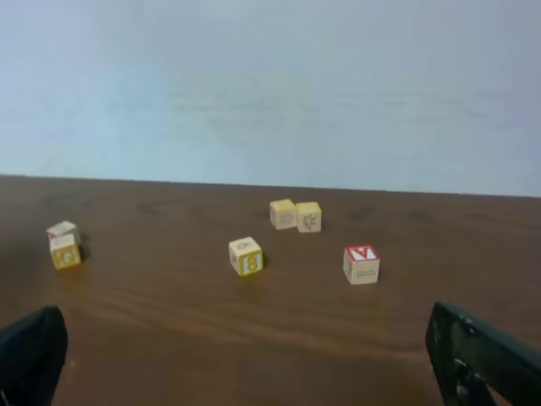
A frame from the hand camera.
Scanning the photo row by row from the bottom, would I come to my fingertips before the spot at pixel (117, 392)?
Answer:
no
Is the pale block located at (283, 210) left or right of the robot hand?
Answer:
right
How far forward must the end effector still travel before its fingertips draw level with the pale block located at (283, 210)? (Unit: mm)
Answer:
371 mm
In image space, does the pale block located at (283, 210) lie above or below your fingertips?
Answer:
above
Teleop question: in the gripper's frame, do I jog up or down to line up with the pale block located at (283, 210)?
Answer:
down
